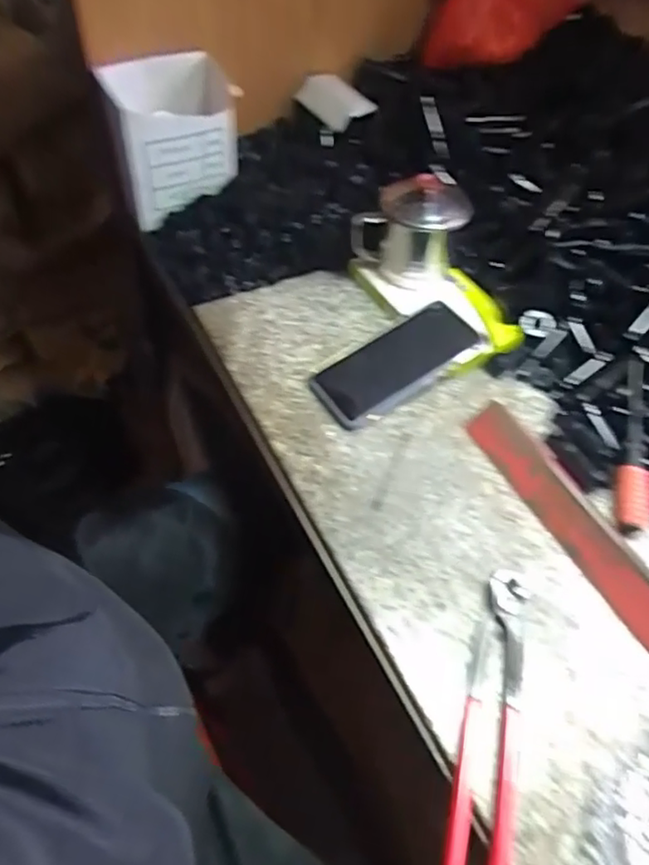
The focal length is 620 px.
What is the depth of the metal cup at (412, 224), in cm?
63.8
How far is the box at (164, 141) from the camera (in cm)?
66.4
